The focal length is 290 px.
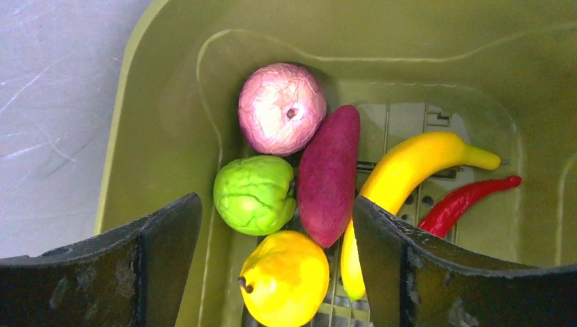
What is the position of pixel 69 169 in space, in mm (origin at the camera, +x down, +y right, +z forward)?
(3, -150, 199)

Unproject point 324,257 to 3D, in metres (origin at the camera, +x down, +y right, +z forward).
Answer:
(0.073, 0.030, 0.235)

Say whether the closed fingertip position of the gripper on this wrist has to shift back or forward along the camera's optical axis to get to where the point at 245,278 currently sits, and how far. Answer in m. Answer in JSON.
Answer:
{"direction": "forward", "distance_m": 0.040}

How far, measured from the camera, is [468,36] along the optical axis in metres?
0.19

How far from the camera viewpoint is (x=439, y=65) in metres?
0.22

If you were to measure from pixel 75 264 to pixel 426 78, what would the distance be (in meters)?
0.26

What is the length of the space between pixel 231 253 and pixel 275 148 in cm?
11.6

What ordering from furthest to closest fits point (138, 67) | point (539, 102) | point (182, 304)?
1. point (539, 102)
2. point (138, 67)
3. point (182, 304)

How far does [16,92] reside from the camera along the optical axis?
14.8 cm

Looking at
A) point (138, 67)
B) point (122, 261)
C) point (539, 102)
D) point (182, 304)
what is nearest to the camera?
point (122, 261)

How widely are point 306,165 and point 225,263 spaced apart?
0.410 feet

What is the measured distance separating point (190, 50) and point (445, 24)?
160 mm

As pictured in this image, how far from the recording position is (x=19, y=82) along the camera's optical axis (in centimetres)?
14.6

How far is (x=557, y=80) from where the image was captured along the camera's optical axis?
0.597 feet

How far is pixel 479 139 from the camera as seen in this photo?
244mm

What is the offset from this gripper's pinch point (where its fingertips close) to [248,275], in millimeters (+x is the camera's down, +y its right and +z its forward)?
(54, -20, 41)

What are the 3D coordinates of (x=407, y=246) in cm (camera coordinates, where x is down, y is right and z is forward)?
(2.3, 3.4, 8.2)

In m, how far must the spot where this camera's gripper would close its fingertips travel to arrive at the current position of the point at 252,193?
0.07

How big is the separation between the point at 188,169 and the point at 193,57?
7.8 cm

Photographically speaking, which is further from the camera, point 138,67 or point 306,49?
point 306,49

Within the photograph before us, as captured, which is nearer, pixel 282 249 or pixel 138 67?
pixel 138 67

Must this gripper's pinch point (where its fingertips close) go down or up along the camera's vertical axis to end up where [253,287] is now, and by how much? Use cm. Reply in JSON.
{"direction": "down", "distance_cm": 6.0}

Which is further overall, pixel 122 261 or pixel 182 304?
pixel 182 304

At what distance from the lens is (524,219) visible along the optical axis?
0.739 feet

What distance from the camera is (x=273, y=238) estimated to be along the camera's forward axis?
23.5cm

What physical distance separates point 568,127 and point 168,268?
0.809 feet

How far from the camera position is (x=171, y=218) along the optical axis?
107 millimetres
